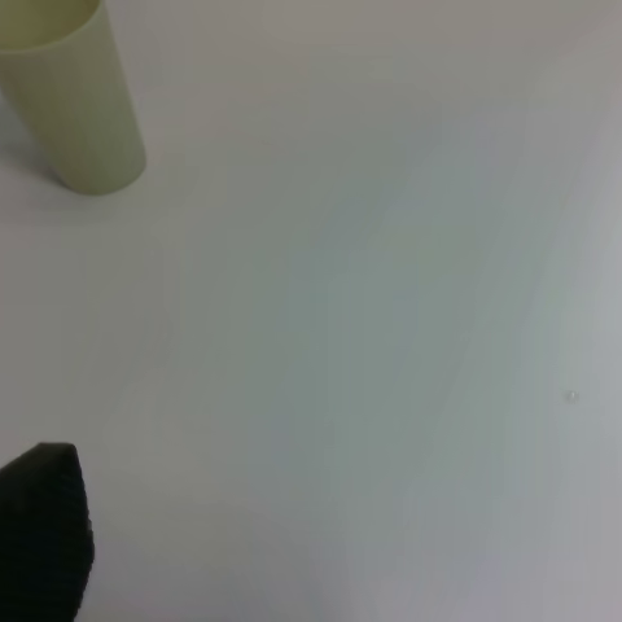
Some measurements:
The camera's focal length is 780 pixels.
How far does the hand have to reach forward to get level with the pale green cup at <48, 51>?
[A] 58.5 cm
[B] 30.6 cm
B
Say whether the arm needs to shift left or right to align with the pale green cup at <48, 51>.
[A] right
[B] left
B
